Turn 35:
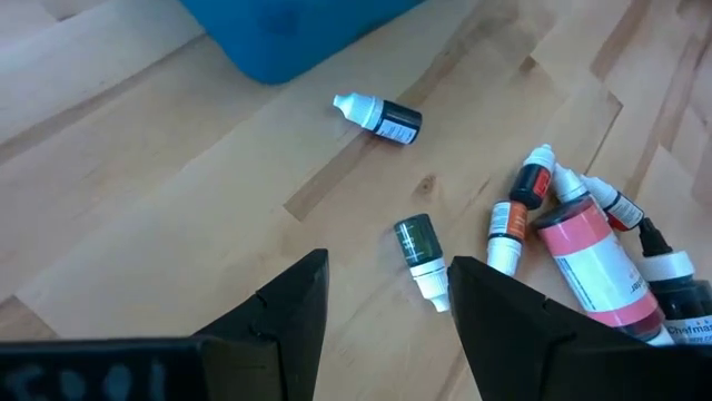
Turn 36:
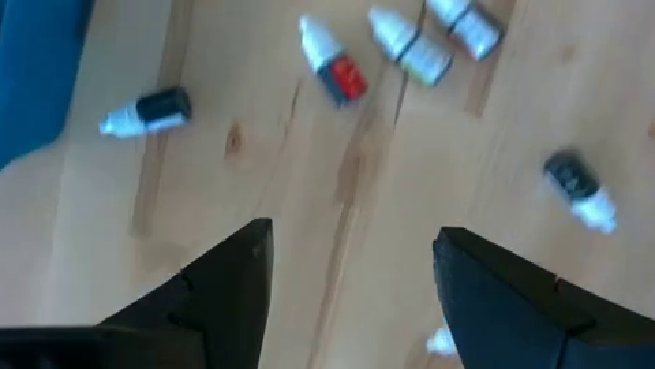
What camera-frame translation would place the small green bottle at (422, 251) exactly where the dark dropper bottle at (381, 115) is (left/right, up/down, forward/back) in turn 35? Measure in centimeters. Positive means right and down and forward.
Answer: (-1.9, -7.0, 1.4)
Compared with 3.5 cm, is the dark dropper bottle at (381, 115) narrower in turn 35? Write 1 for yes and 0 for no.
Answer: 1
